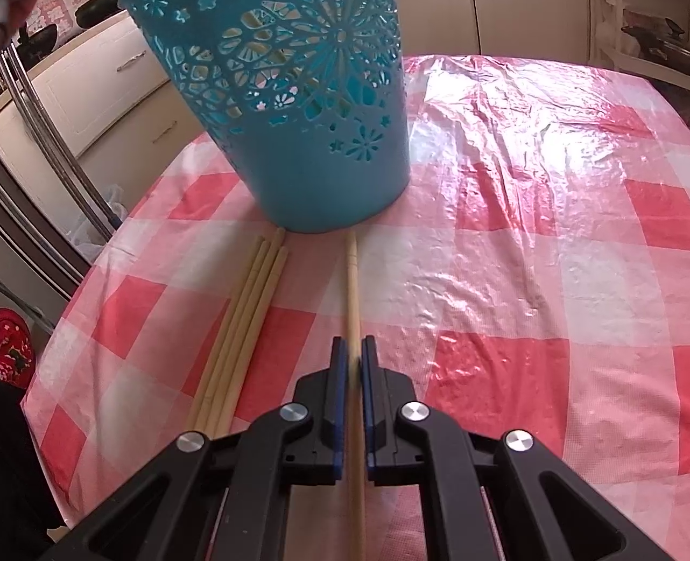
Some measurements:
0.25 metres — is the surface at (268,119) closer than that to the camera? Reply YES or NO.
YES
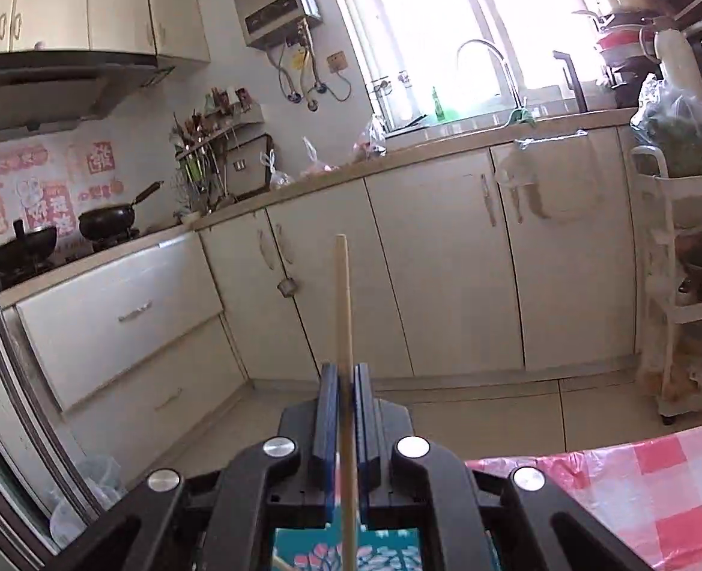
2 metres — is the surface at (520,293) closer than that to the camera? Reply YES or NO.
YES
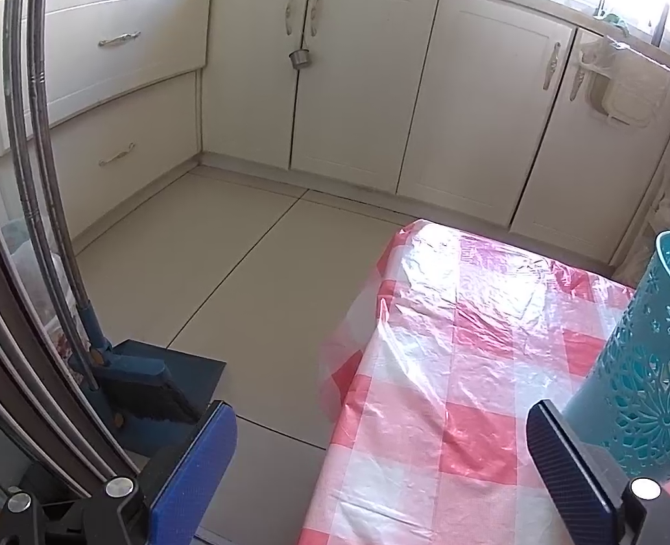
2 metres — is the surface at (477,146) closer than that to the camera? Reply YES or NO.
YES
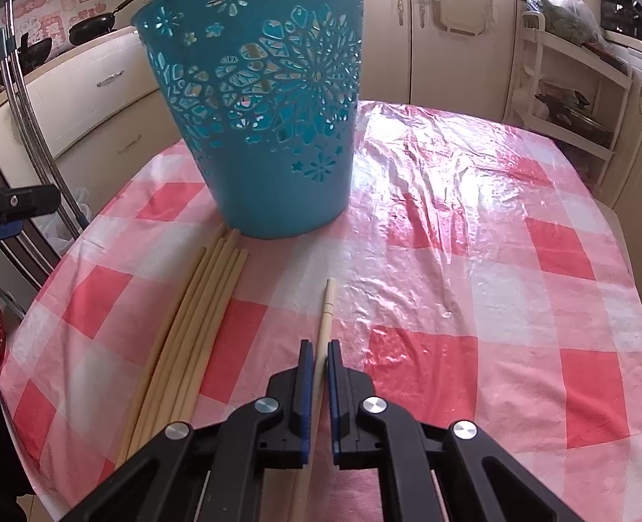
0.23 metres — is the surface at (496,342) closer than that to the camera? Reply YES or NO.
YES
